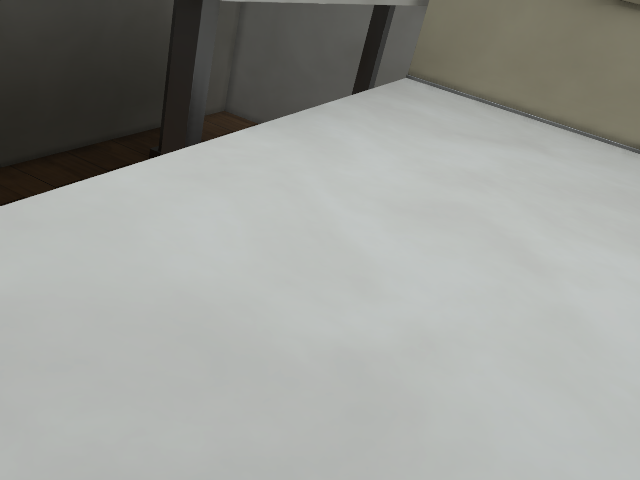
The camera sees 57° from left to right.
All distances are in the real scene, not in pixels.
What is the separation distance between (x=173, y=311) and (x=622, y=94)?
1.693 meters

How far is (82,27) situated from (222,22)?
1017 millimetres

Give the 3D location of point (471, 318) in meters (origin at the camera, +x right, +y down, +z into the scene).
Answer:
(0.189, 0.098, 0.727)

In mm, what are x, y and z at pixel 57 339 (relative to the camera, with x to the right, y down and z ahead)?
(-238, 90, 531)

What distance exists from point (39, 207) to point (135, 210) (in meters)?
0.115

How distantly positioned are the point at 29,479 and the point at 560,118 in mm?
1870

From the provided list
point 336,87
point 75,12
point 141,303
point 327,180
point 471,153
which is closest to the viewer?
point 141,303

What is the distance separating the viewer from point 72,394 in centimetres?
47.9

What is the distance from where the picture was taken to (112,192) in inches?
31.66

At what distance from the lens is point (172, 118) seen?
124.7 centimetres

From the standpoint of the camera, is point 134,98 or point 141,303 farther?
point 134,98

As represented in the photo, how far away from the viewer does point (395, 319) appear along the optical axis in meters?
0.686

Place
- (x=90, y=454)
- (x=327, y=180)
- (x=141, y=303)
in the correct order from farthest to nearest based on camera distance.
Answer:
(x=327, y=180), (x=141, y=303), (x=90, y=454)

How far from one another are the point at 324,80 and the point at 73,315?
2.911 meters

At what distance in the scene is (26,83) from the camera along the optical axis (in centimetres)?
228.3

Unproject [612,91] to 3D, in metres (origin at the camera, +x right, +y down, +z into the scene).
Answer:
(0.904, -0.459, 1.806)

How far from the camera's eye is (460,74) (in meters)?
1.984

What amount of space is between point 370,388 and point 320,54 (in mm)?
2933

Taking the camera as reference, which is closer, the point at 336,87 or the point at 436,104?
the point at 436,104

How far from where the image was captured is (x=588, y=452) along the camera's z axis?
0.560 meters

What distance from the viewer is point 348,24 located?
3130mm

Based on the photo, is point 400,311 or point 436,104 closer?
point 400,311

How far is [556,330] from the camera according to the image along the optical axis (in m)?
0.749
